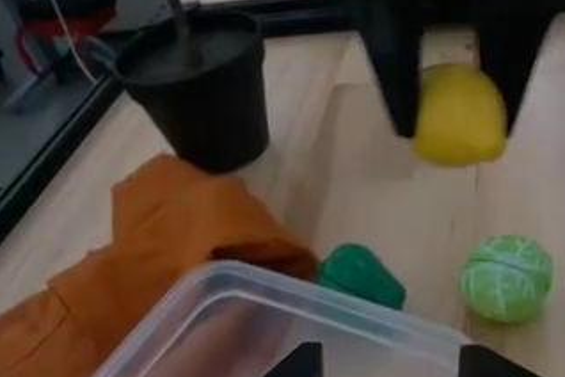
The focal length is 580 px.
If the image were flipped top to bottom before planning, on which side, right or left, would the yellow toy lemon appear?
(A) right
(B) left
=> A
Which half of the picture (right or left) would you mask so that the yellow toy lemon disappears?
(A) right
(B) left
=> A
